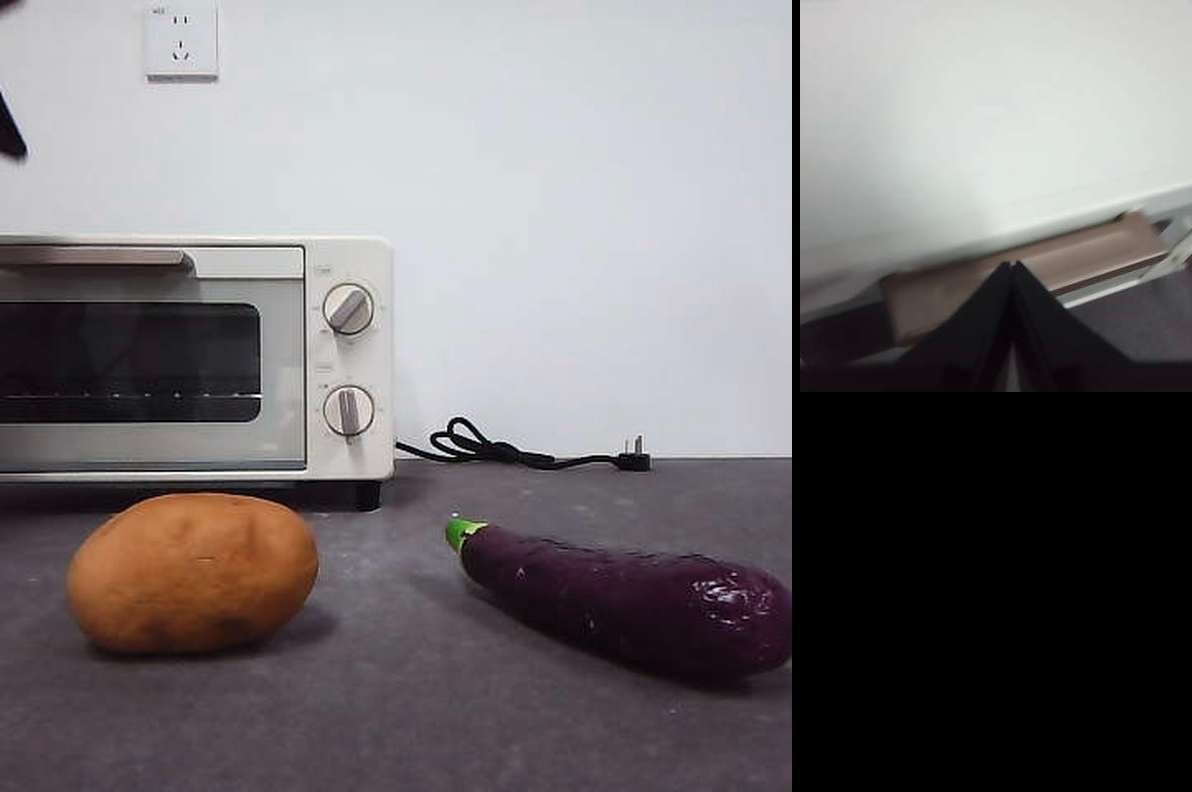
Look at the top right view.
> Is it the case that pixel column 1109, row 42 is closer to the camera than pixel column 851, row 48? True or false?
False.
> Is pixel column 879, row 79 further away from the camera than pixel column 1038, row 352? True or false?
True.
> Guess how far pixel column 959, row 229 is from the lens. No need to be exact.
0.19m.
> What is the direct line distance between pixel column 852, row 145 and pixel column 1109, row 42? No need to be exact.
0.18m.
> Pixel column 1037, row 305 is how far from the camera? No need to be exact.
0.10m.
